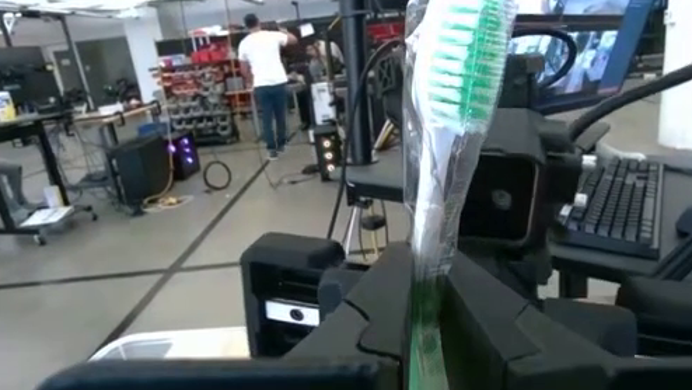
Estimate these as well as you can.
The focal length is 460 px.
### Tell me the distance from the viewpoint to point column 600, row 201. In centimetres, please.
76.9 cm

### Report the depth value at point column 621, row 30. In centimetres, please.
95.9 cm

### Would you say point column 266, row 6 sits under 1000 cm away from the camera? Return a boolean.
true

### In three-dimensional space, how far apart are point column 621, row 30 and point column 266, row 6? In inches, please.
191.3 in

